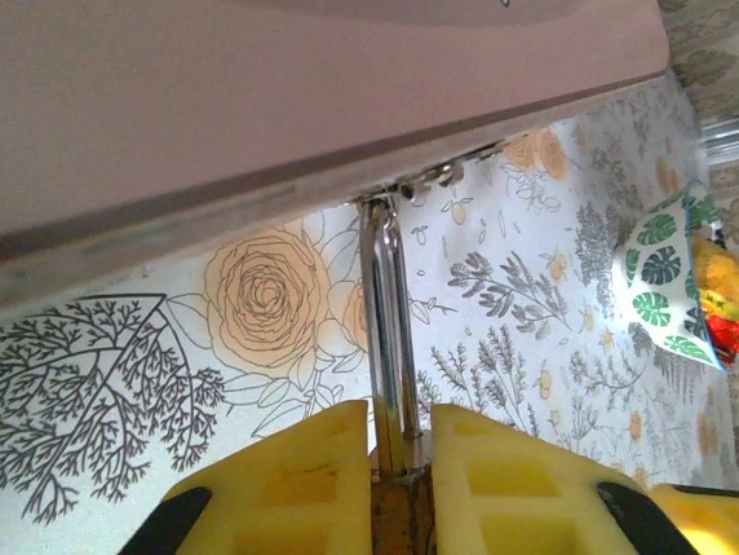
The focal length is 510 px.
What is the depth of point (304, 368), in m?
0.143
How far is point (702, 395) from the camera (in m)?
0.468
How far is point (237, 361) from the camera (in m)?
0.129
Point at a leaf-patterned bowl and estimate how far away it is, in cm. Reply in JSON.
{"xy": [655, 286], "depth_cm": 29.4}
